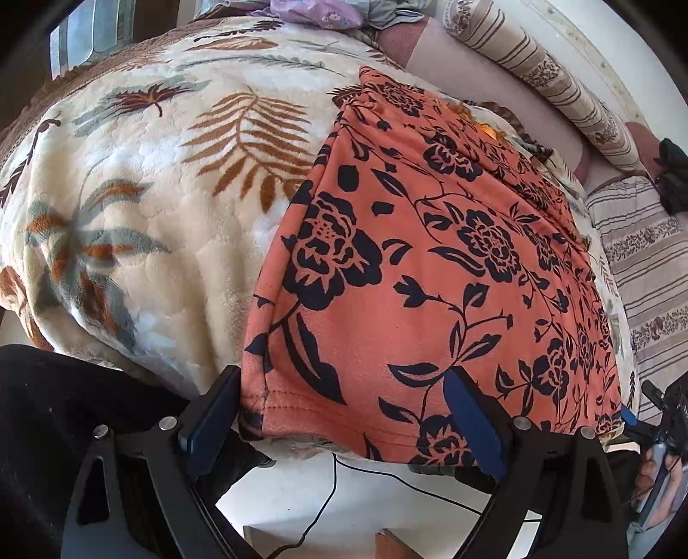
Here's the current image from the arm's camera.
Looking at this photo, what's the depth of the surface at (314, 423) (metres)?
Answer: Its depth is about 0.098 m.
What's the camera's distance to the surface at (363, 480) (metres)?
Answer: The surface at (363, 480) sits about 0.453 m away.
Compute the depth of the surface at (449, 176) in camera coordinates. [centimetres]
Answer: That's 21.8 cm.
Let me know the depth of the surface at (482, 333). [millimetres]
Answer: Looks like 151 mm.
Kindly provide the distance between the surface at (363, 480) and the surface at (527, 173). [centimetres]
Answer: I get 66.7 cm.
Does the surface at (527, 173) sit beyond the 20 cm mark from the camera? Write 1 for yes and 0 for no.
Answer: 1
